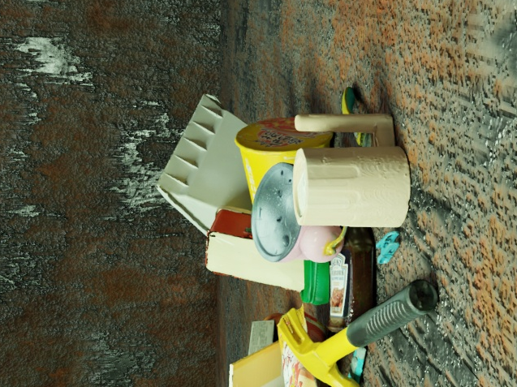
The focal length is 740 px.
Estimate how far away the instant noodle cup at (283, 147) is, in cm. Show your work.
Edge pixels: (248, 189), (332, 133)
Actual span parallel to the image plane ≈ 14.4 cm
Apparent span = √((332 − 248)² + (189 − 133)²) = 101 px
Distance from the camera = focal length × actual span ÷ apparent span = 740 × 14.4 ÷ 101 = 105.5 cm
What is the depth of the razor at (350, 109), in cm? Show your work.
Edge pixels: (347, 87), (368, 146)
Actual span parallel to the image plane ≈ 7.5 cm
Apparent span = √((368 − 347)² + (146 − 87)²) = 63 px
Distance from the camera = focal length × actual span ÷ apparent span = 740 × 7.5 ÷ 63 = 88.1 cm
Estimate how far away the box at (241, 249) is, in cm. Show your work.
Edge pixels: (206, 242), (304, 264)
Actual span parallel to the image plane ≈ 14.5 cm
Apparent span = √((304 − 206)² + (264 − 242)²) = 100 px
Distance from the camera = focal length × actual span ÷ apparent span = 740 × 14.5 ÷ 100 = 107.3 cm
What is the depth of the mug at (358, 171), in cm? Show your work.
Edge pixels: (292, 175), (410, 175)
Actual span parallel to the image plane ≈ 12.0 cm
Apparent span = 410 − 292 = 118 px
Distance from the camera = focal length × actual span ÷ apparent span = 740 × 12.0 ÷ 118 = 75.3 cm
